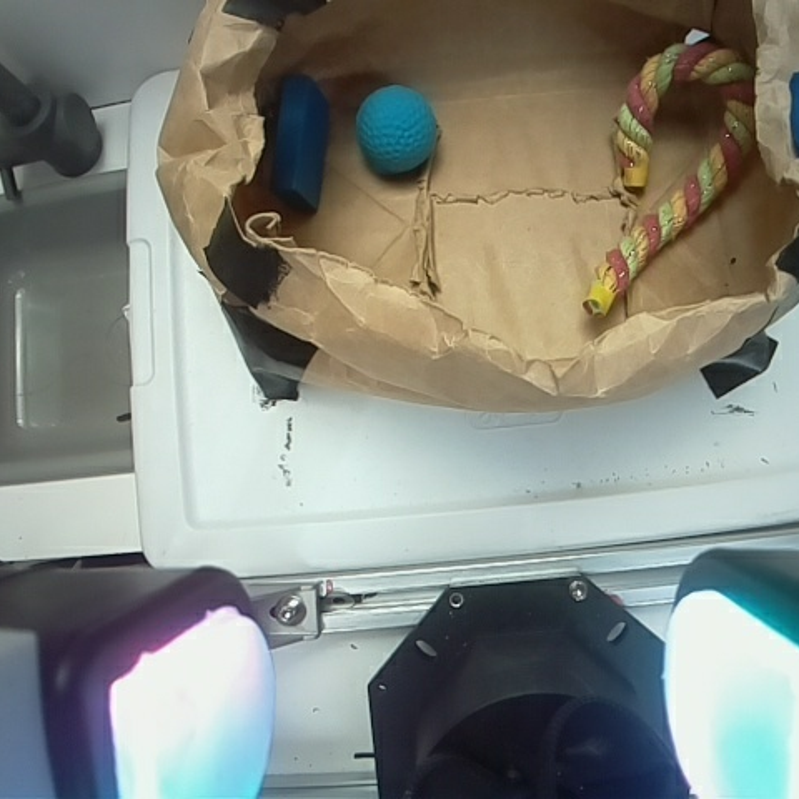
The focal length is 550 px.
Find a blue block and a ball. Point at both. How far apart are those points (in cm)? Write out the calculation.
Blue block: pixel (298, 142), depth ≈ 27.0 cm
Ball: pixel (395, 129), depth ≈ 26.2 cm
Offset across the image ≈ 4.9 cm
Depth offset = 27.0 - 26.2 = 0.8 cm
Total distance = sqrt(offset across the image^2 + depth offset^2) = sqrt(4.9^2 + 0.8^2) = 5.0 cm
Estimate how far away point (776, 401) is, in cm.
28.2
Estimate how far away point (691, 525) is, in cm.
27.7
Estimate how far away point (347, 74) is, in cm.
29.5
